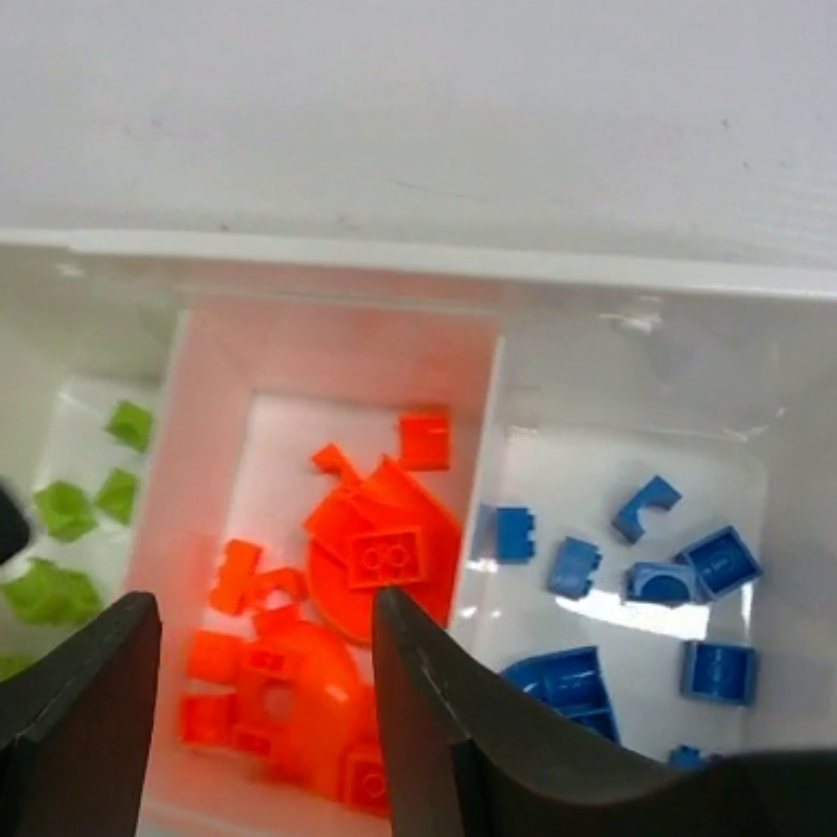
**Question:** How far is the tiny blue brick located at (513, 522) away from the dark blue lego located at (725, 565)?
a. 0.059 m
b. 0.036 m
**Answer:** a

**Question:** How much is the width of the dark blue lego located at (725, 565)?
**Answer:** 0.015 m

